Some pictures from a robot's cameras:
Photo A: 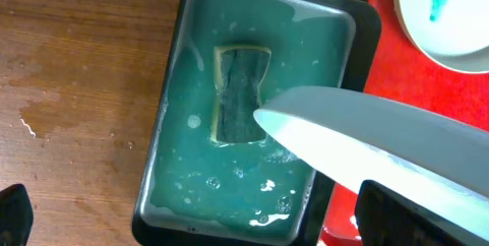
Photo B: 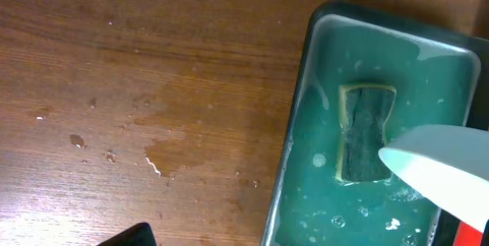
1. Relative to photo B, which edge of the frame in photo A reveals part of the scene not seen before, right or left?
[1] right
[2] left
1
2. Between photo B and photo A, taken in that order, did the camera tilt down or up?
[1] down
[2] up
1
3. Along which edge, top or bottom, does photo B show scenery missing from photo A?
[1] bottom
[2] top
2
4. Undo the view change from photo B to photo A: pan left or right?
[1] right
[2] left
2
